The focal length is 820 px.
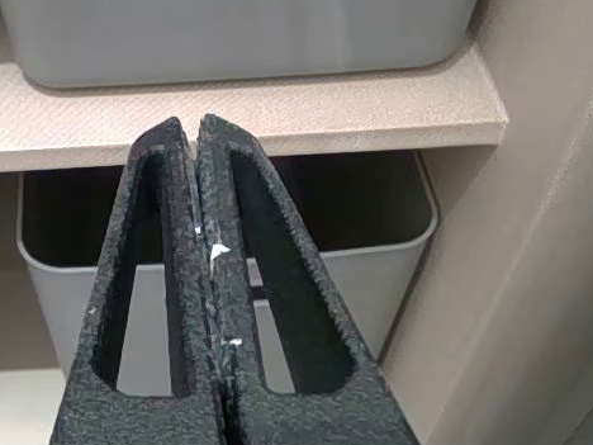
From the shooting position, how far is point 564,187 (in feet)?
1.252

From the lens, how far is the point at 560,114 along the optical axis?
370mm

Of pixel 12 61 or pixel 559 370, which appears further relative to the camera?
pixel 559 370

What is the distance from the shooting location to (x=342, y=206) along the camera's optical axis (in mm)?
667

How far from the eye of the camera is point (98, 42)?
0.371 m

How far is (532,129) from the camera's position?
39.6 cm

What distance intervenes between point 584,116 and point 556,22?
0.143ft

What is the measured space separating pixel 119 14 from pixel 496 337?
27.0 centimetres

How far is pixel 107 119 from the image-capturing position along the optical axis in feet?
1.293

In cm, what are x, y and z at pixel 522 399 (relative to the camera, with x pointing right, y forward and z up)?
(13.0, 53.0, -10.5)

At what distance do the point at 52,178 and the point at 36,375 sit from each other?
261 mm

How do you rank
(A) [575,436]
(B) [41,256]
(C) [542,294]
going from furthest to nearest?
(B) [41,256], (C) [542,294], (A) [575,436]

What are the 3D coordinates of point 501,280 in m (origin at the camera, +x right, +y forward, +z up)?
(0.099, 0.445, -0.029)

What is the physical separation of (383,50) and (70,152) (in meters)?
0.159

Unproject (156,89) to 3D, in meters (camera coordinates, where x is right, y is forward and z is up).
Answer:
(-0.072, 0.408, 0.067)

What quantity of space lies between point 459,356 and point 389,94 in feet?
0.572

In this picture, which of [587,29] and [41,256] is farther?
[41,256]

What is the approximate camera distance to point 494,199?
0.441m

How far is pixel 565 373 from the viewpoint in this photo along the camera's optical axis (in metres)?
0.499

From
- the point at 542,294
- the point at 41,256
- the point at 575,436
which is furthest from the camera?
the point at 41,256

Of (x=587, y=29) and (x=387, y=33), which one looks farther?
(x=387, y=33)

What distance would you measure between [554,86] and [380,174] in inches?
8.99

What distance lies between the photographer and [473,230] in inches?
18.65
